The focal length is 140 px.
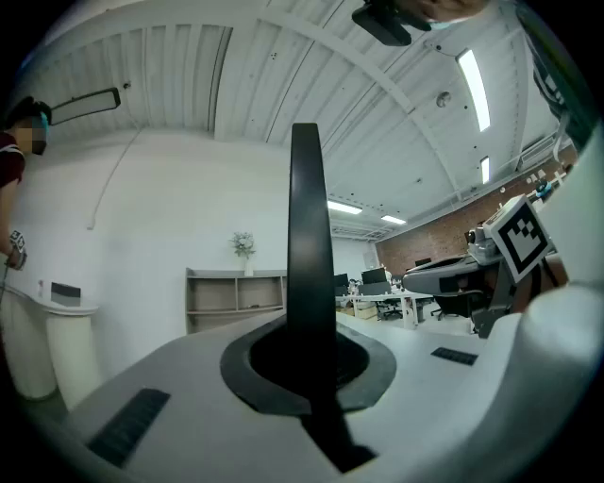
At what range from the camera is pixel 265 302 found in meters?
1.047

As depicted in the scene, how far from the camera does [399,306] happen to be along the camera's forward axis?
3563 millimetres

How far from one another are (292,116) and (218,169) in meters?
1.072

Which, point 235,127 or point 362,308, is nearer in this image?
point 235,127

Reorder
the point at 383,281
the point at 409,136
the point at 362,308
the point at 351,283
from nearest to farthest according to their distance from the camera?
the point at 409,136
the point at 383,281
the point at 362,308
the point at 351,283

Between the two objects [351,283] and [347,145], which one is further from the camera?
[351,283]

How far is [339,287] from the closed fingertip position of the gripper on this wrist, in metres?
4.320

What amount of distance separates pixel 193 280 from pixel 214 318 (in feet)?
0.998

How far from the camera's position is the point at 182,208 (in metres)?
0.949

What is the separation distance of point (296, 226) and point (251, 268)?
3.430 ft

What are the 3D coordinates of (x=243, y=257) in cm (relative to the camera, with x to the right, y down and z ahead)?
(-46.7, 14.1, 108.5)

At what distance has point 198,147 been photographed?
1.154m

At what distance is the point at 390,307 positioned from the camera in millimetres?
3870

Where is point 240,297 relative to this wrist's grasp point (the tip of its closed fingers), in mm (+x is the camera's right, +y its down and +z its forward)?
(-471, 379, 857)

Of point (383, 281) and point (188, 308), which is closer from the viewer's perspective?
point (188, 308)

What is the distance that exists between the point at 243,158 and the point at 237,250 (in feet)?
3.531

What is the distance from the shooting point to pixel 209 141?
4.047 ft

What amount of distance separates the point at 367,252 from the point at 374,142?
4667mm

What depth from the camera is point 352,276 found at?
16.101ft

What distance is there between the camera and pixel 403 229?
16.817 ft

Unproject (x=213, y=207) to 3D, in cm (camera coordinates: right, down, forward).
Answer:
(-75.3, -27.5, 108.3)

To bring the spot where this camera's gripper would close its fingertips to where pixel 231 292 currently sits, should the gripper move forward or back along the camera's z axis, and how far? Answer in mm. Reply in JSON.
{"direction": "forward", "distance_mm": 841}

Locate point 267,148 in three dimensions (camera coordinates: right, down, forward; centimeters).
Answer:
(-44.6, -116.1, 161.4)

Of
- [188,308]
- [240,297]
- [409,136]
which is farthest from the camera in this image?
[409,136]

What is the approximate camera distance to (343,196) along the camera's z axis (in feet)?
10.875

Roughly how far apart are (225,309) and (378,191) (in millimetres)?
3711

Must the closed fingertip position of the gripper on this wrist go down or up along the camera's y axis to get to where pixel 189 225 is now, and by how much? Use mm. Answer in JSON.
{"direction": "up", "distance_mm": 159}
